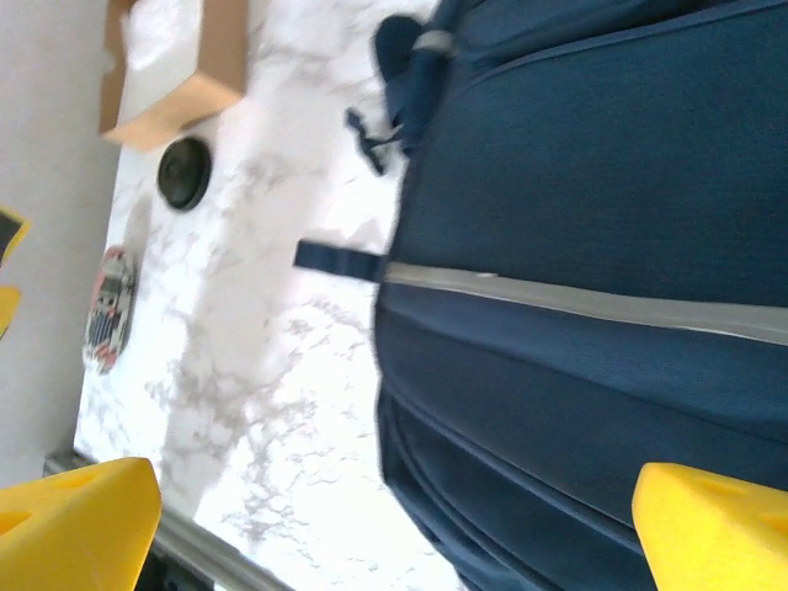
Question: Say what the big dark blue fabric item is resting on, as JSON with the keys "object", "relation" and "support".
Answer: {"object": "dark blue fabric item", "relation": "on", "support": "white marbled surface"}

Question: Please tell me the depth of the bag seen at (591, 185) as seen from the camera. (in mm) Just the number.
Answer: 178

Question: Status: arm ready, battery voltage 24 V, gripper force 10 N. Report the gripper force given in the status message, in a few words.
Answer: 10 N

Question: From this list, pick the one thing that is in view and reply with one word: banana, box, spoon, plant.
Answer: box

Question: Aligning with the bag seen at (591, 185). Lateral correction? Vertical correction in mm? Just the number. Count right and down as positive.
Answer: (71, -36)

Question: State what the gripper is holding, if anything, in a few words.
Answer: nothing, it's empty

